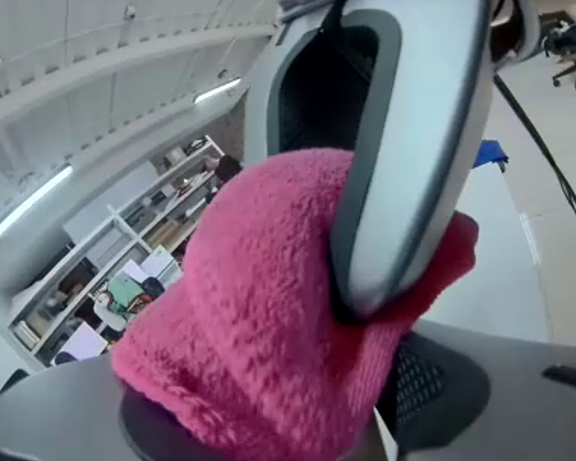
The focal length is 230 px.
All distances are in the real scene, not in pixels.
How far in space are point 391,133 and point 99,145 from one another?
4.001 m

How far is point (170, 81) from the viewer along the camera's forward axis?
9.459 feet

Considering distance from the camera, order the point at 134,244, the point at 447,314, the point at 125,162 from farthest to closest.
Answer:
the point at 125,162 → the point at 134,244 → the point at 447,314

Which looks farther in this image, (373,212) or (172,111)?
(172,111)

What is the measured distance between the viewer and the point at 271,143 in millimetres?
97

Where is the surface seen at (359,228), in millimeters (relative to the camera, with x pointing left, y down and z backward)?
(-20, 0, -61)

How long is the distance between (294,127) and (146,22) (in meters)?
2.854

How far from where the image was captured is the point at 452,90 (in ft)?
0.147

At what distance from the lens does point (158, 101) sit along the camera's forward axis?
3117 mm

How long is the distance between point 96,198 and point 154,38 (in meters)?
2.970

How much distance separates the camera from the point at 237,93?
463.4cm

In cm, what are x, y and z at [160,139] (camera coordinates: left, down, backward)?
(232.4, -158.3, -364.1)

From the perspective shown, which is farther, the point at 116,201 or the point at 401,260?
the point at 116,201

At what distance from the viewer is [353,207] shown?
2.40 inches

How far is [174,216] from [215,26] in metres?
2.762

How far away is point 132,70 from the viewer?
6.754 feet

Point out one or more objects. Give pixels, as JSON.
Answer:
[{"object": "cloth", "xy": [256, 315]}]

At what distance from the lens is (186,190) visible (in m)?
3.346
